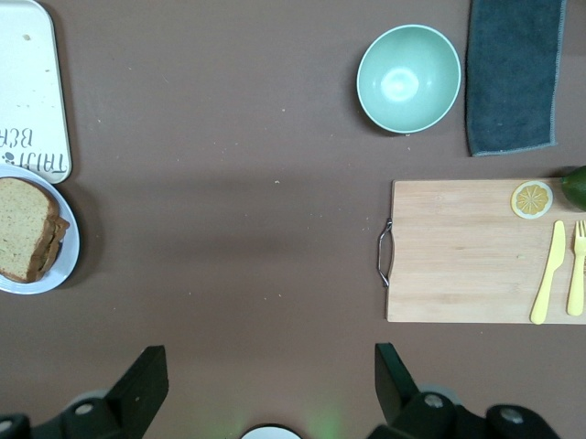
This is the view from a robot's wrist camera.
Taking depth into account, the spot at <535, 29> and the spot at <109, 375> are 35 inches apart.
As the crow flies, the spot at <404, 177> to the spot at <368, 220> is 3 inches.
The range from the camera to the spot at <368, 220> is 22 inches.
